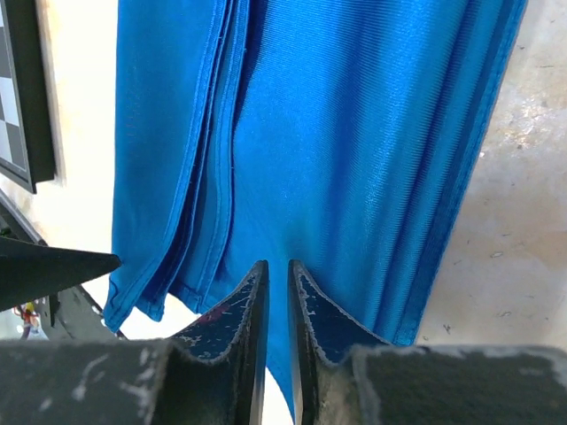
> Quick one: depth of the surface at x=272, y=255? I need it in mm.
I'd say 159 millimeters.
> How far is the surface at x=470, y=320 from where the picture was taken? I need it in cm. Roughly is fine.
I'd say 11 centimeters.
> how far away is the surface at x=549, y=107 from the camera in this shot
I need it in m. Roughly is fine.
Roughly 0.09 meters.
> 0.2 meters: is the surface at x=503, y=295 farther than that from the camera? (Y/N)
N
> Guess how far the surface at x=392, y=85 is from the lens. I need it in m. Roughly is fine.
Its depth is about 0.11 meters.
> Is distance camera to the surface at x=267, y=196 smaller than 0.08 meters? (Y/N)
N
